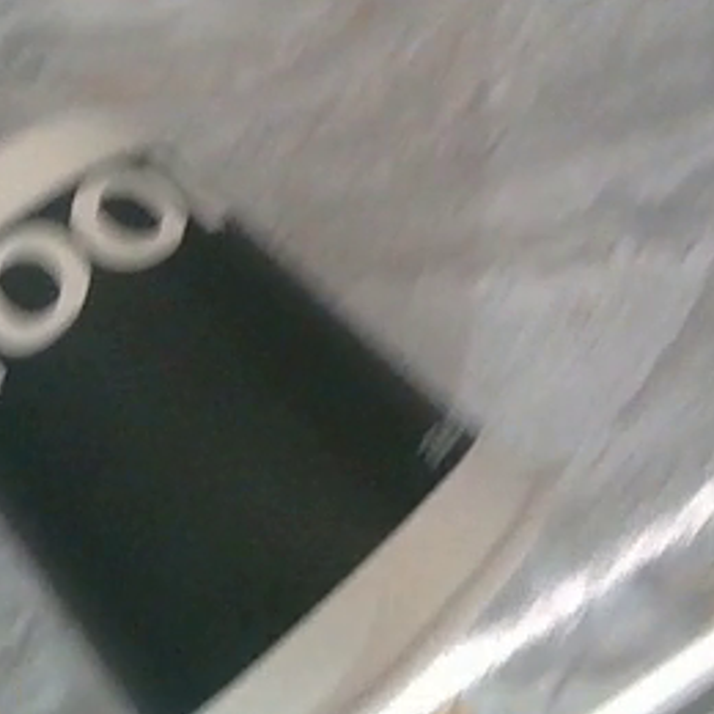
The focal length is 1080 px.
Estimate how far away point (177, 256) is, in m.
0.181
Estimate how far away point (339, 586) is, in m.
0.160
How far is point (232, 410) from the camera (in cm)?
16.9
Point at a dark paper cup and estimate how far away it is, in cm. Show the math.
Pixel: (259, 517)
Endpoints: (31, 549), (322, 302)
Size in pixels = √((322 − 31)² + (549 − 302)²) = 382 px
Physical size ≈ 6.3 cm
Depth = focal length × physical size / size in pixels = 1080 × 6.3 / 382 = 17.8 cm
